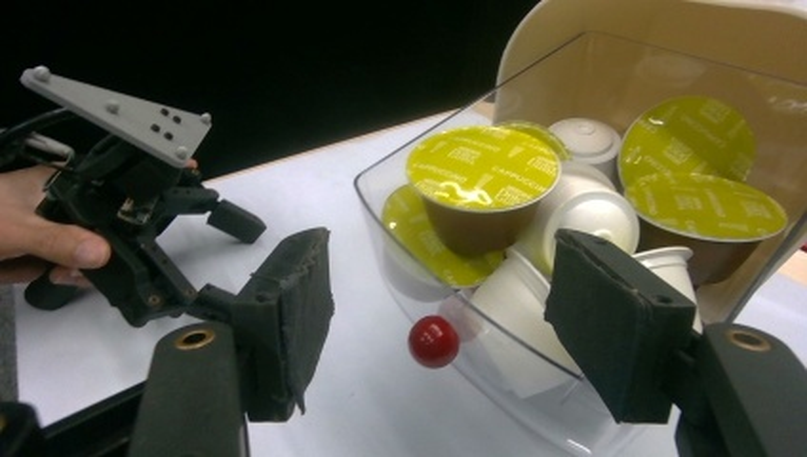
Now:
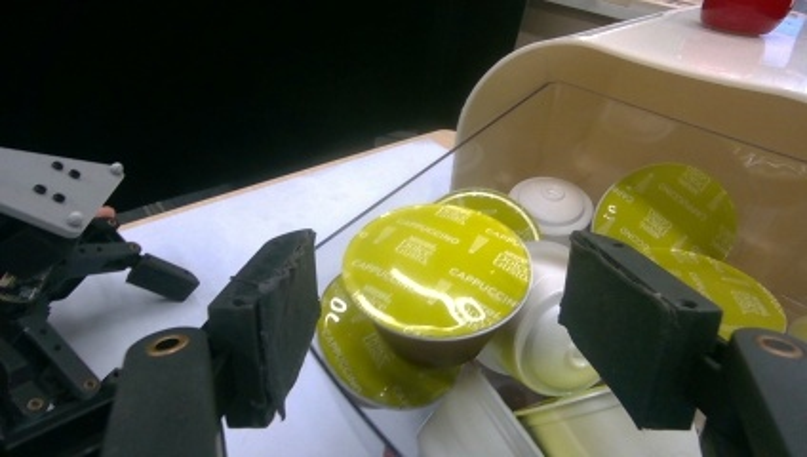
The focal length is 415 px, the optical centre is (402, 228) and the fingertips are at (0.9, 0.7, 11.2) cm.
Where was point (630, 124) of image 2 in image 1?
[664, 76]
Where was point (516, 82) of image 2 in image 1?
[552, 30]
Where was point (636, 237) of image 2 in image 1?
[659, 164]
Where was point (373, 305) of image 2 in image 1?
[431, 191]
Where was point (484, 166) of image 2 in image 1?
[522, 110]
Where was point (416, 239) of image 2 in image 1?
[464, 148]
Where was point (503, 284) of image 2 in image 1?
[535, 177]
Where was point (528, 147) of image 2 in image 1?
[563, 93]
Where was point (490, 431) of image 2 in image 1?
[524, 293]
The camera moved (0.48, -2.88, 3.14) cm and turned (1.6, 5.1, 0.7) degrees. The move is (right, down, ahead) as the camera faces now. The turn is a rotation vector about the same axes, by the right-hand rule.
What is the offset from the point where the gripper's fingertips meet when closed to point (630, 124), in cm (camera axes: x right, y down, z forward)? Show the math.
Same point in image 1: (664, 76)
Lens distortion: small
With the camera's turn undone = (664, 76) rotated by (-1.6, -5.1, -0.7) degrees = (611, 93)
Disparity in y = 93 − 124 = -31 px
Pixels from centre = 93 − 228 = -135 px
Depth = (focal length × move down − pixels from centre × move ahead) / disparity = (415 × (-2.88) − (-135) × 3.14) / (-31) = (-1195.2 − (-423.9)) / (-31) = -771.3 / (-31) = 24.9 cm
Right of the camera ≈ 13.8 cm
Down from the camera ≈ -6.3 cm
Offset = (right, down, depth) − fingertips = (13.8, -6.3, 24.9) − (0.9, 0.7, 11.2) = (12.9, -7.0, 13.7) cm
Between the fingers? no
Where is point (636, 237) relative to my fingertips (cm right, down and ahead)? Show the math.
Same point in image 1: (659, 164)
Lens distortion: small
With the camera's turn undone = (659, 164) rotated by (-1.6, -5.1, -0.7) degrees = (609, 176)
Disparity in y = 176 − 237 = -61 px
Pixels from centre = 176 − 228 = -52 px
Depth = (focal length × move down − pixels from centre × move ahead) / disparity = (415 × (-2.88) − (-52) × 3.14) / (-61) = (-1195.2 − (-163.28)) / (-61) = -1031.92 / (-61) = 16.9 cm
Right of the camera = (x − centre x) × depth / focal length = (636 − 402) × 16.9 / 415 = 9.5 cm
Down from the camera = (y − centre y) × depth / focal length = (237 − 228) × 16.9 / 415 = 0.4 cm
Offset = (right, down, depth) − fingertips = (9.5, 0.4, 16.9) − (0.9, 0.7, 11.2) = (8.6, -0.3, 5.7) cm
Between the fingers? no
